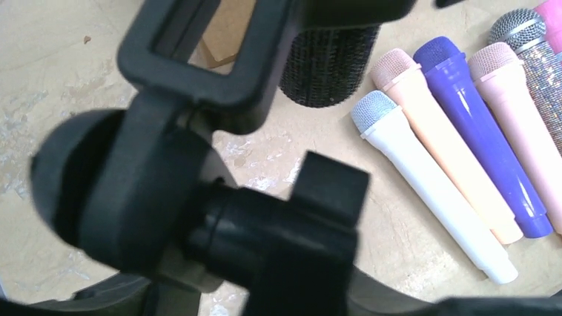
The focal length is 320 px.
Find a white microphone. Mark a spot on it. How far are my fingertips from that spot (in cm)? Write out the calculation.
Where the fingertips would meet: at (252, 232), depth ≈ 14.8 cm
White microphone: at (378, 116), depth ≈ 32.1 cm
Forward = object depth - fingertip depth = 32.1 - 14.8 = 17.3 cm
Right of the fingertips ≈ 11.8 cm
Down from the fingertips ≈ -8.7 cm
Total distance = sqrt(forward^2 + right^2 + down^2) = sqrt(17.3^2 + 11.8^2 + (-8.7)^2) = 22.7 cm
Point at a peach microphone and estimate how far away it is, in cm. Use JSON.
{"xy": [496, 66], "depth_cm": 33.3}
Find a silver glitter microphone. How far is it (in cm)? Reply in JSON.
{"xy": [518, 29], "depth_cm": 33.9}
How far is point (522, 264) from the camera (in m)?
0.340
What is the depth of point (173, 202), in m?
0.070
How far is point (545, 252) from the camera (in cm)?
34.3
